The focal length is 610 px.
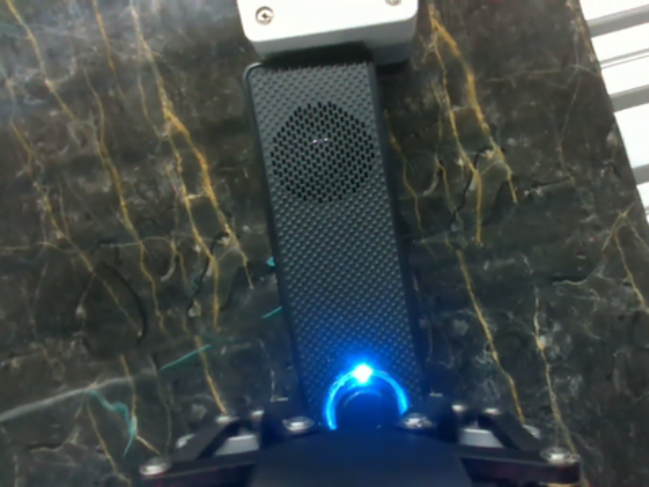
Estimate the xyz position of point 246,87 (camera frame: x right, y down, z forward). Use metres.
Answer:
(-0.033, -0.066, 0.262)

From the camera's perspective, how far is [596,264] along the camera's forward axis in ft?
1.00

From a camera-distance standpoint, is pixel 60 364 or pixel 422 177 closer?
pixel 422 177

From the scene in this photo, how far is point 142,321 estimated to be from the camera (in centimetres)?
33.0

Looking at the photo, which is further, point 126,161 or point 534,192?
point 126,161

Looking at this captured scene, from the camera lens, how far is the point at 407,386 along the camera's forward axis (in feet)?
0.86

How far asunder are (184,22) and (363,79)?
117mm

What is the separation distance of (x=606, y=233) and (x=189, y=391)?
0.760 ft

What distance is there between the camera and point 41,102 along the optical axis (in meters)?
0.33

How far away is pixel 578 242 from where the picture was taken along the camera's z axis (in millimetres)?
306

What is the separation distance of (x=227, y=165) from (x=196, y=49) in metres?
0.06

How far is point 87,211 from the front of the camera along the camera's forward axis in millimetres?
330

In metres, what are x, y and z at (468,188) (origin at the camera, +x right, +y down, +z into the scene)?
(0.074, -0.028, 0.310)

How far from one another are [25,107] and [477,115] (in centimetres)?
23.5

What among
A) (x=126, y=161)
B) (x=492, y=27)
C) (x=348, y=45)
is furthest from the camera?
(x=126, y=161)

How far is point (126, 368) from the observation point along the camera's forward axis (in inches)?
13.06

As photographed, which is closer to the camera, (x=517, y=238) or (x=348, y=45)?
(x=348, y=45)

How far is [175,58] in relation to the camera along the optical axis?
32.2 cm

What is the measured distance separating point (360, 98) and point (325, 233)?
0.06 m

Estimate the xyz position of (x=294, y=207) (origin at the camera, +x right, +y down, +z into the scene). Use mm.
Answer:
(-13, -15, 262)

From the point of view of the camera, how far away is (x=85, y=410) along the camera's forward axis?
0.34 m

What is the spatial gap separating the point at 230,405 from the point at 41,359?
0.337ft

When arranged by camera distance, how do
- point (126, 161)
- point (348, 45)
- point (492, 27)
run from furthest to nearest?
point (126, 161) > point (492, 27) > point (348, 45)
